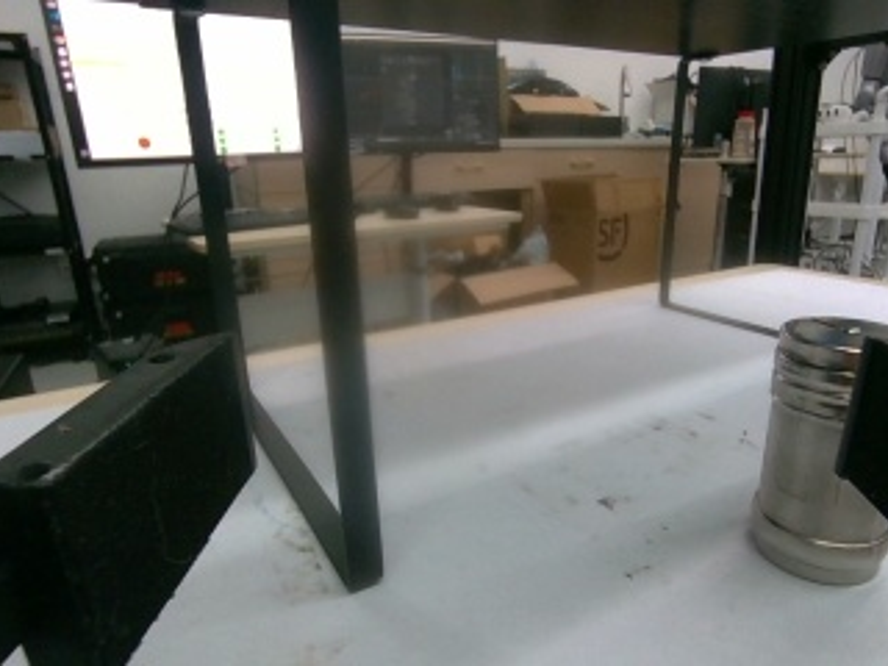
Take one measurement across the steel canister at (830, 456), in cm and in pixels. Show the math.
True size ≈ 8.4 cm
Endpoints: (811, 577), (853, 320)
Size in pixels = √((853 − 811)² + (577 − 320)²) = 260 px
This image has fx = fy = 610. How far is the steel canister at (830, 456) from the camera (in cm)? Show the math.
Depth = focal length × true size ÷ size in pixels = 610 × 8.4 ÷ 260 = 19.7 cm
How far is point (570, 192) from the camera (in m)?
2.68
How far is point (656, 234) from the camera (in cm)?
293.6
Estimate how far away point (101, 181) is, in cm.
256.7
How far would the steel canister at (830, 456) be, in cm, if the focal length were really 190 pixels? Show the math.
Depth = focal length × true size ÷ size in pixels = 190 × 8.4 ÷ 260 = 6.1 cm
